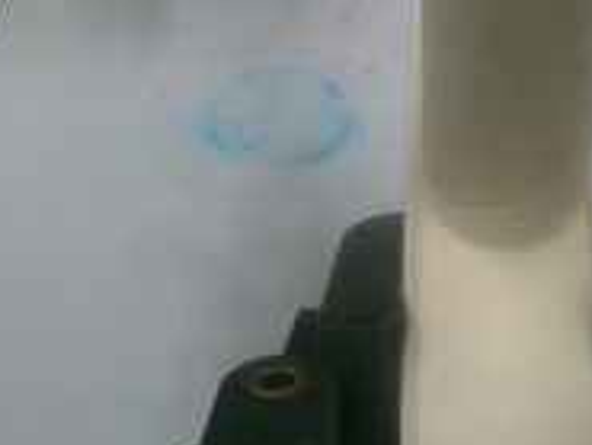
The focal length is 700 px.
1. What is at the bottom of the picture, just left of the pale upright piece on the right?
It is a dark mechanical part with a brass-coloured ring set into its rounded end.
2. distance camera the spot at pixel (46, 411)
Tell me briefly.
Estimated at 0.189 m.
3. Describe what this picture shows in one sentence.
A blurry close view shows a pale surface with a faint blue ring-shaped mark and a few reddish specks, with a dark mechanical part at the bottom and a cream-coloured object along the right side.
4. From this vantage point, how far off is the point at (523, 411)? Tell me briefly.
The point at (523, 411) sits about 0.078 m away.
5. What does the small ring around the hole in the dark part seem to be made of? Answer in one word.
Brass
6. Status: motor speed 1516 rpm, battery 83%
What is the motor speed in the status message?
1516 rpm
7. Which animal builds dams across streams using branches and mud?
The beaver
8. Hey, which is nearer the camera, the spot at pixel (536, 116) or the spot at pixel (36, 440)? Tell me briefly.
Going with the spot at pixel (536, 116).
